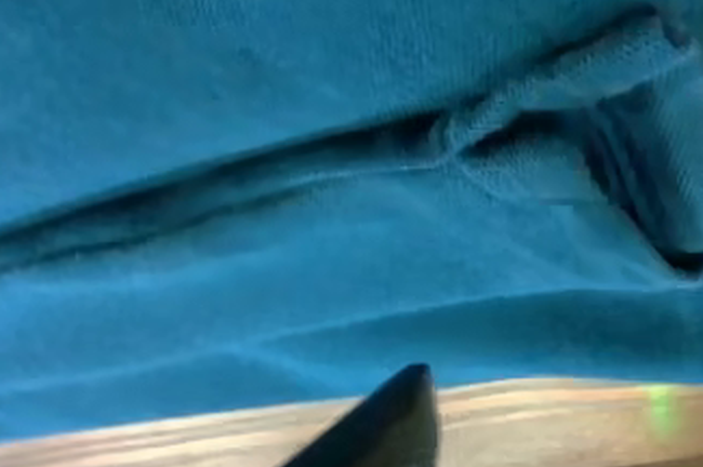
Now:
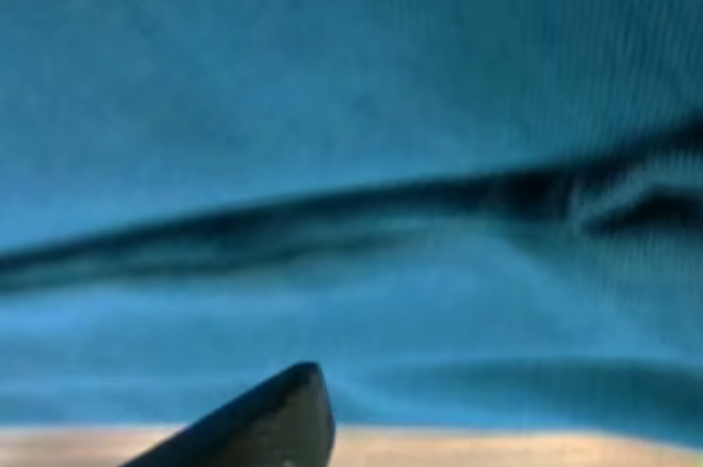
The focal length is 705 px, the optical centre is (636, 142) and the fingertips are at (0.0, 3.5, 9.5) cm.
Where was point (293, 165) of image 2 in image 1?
[188, 131]
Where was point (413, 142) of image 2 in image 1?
[297, 96]
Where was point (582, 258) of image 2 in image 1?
[474, 190]
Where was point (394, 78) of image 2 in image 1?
[267, 33]
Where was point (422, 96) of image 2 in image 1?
[296, 48]
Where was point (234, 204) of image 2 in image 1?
[142, 176]
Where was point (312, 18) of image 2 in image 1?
out of view
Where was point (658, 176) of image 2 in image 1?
[519, 99]
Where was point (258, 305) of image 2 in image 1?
[180, 280]
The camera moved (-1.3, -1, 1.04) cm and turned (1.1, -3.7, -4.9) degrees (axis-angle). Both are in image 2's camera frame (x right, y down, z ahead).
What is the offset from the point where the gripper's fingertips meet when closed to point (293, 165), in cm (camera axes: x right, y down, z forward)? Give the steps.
Same point in image 1: (188, 131)
Lens distortion: small
Corrected for the turn = (188, 131) rotated by (-1.1, 3.7, 4.9) degrees = (252, 110)
Disparity in y = 110 - 165 = -55 px
Pixels from centre = 110 - 142 = -32 px
Depth = (focal length · move down - pixels from centre · move ahead) / disparity = (705 · (-1) - (-32) · 1.04) / (-55) = (-705 - (-33.28)) / (-55) = -671.72 / (-55) = 12.2 cm
Right of the camera = (x - centre x) · depth / focal length = (293 - 636) · 12.2 / 705 = -5.9 cm
Down from the camera = (y - centre y) · depth / focal length = (165 - 142) · 12.2 / 705 = 0.4 cm
From the fingertips = (right, down, depth) - fingertips = (-5.9, 0.4, 12.2) - (0.0, 3.5, 9.5) = (-5.9, -3.1, 2.7) cm
Between the fingers? no
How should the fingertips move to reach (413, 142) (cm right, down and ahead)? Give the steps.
Same point in image 1: (297, 96)
Lens distortion: small
Corrected for the turn = (297, 96) rotated by (-1.1, 3.7, 4.9) degrees = (356, 85)
Disparity in x = 356 - 413 = -57 px
Pixels from centre = 356 - 636 = -280 px
Depth = (focal length · move right - pixels from centre · move ahead) / disparity = (705 · (-1.3) - (-280) · 1.04) / (-57) = (-916.5 - (-291.2)) / (-57) = -625.3 / (-57) = 11.0 cm
Right of the camera = (x - centre x) · depth / focal length = (413 - 636) · 11.0 / 705 = -3.5 cm
Down from the camera = (y - centre y) · depth / focal length = (142 - 142) · 11.0 / 705 = 0.0 cm
From the fingertips = (right, down, depth) - fingertips = (-3.5, 0.0, 11.0) - (0.0, 3.5, 9.5) = (-3.5, -3.5, 1.5) cm
Between the fingers? no
